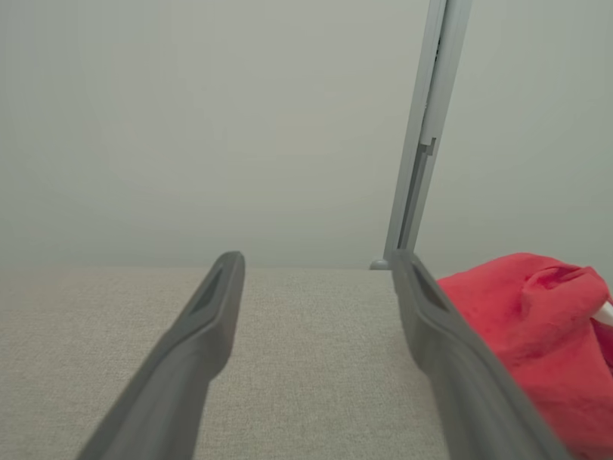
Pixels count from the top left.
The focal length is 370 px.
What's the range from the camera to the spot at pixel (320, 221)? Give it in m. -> approx. 0.726 m
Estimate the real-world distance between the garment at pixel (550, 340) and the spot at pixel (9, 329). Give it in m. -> approx. 0.409 m
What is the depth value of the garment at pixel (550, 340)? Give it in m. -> approx. 0.209 m
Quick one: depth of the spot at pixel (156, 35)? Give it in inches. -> approx. 22.5 in
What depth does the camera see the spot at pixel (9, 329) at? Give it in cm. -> approx. 31.7 cm
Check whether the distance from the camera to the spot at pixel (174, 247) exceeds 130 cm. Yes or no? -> no
